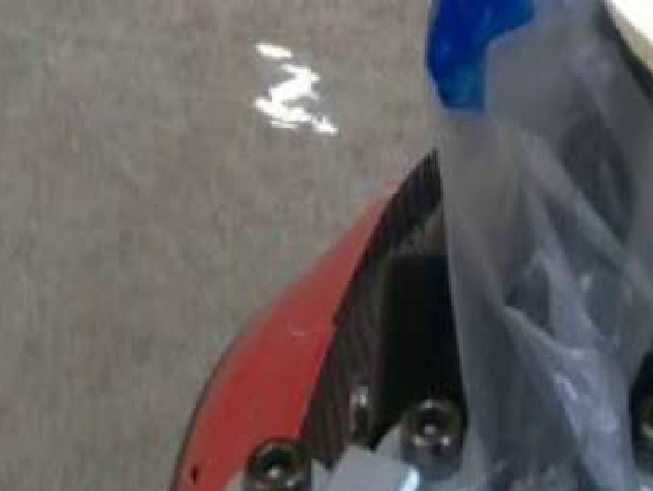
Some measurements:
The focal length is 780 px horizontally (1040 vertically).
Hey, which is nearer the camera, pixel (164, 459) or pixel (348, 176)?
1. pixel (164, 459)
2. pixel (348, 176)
1.
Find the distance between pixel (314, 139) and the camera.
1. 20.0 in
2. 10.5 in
1.
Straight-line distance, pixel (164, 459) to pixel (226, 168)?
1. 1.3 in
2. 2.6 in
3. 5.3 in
3.
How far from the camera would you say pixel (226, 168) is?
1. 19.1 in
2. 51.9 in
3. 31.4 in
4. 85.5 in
1.
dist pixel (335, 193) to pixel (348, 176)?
0.5 in
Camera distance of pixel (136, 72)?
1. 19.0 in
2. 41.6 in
1.
